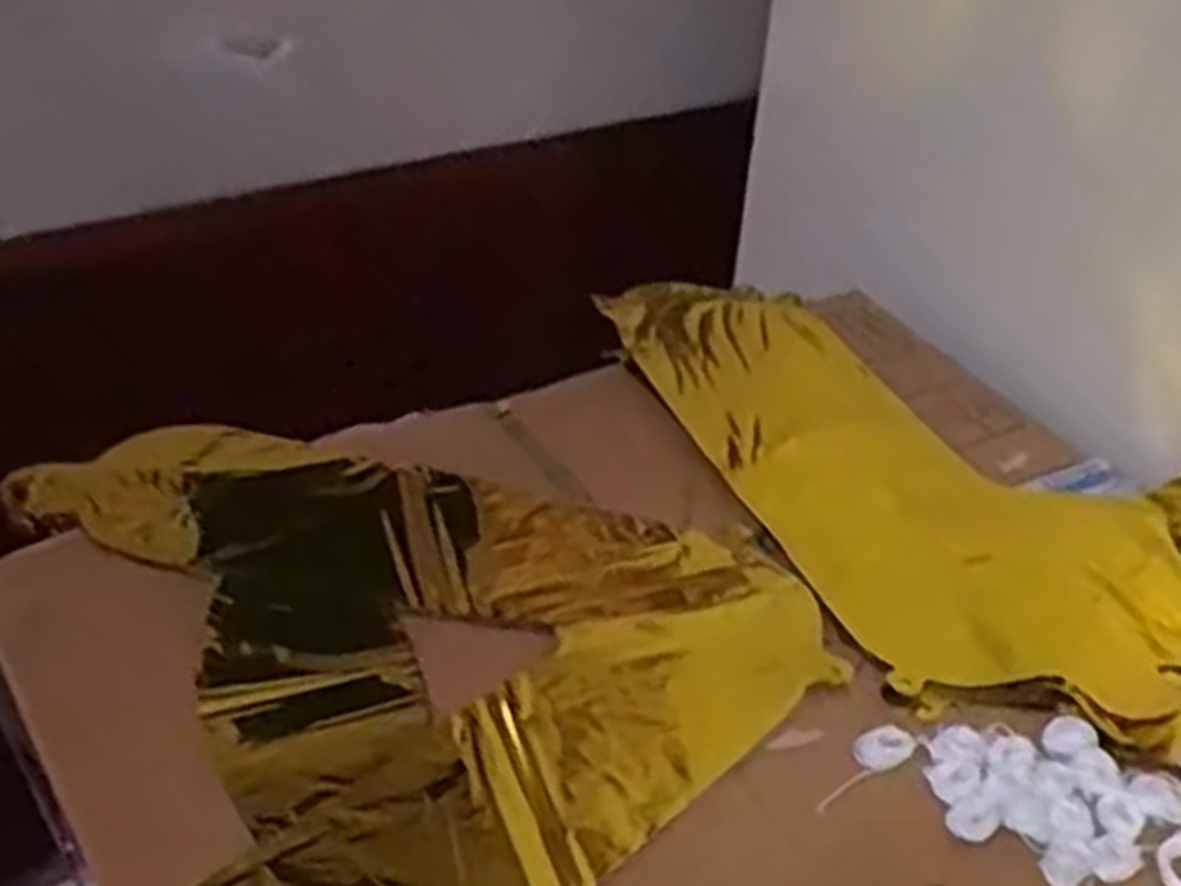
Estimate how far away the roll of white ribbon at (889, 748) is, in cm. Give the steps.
Endpoints: (853, 745), (919, 745)
Actual size ≈ 2.9 cm
Size in pixels = 919 - 853 = 66 px
Focal length ≈ 1320 px
Distance = focal length · actual size / size in pixels = 1320 · 2.9 / 66 = 58.0 cm
